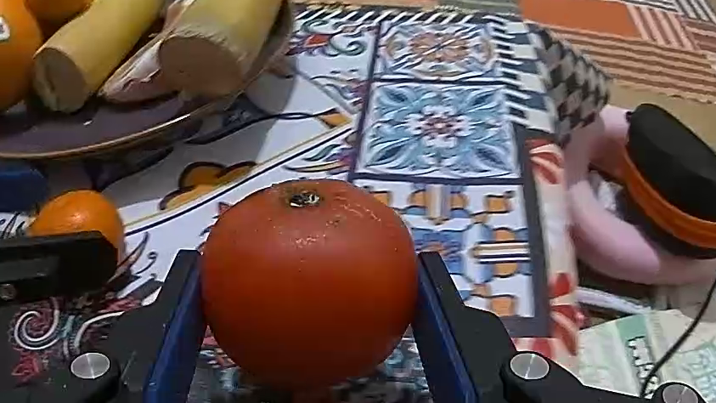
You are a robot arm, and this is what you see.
**Planning a pinch grasp: is the red tomato narrower than the 6 cm finger gap? True or false?**
true

**What is the distance between the camera and the dark brown plate?**
Close to 23.4 cm.

**The red tomato is how far from the camera?**
10.1 cm, roughly.

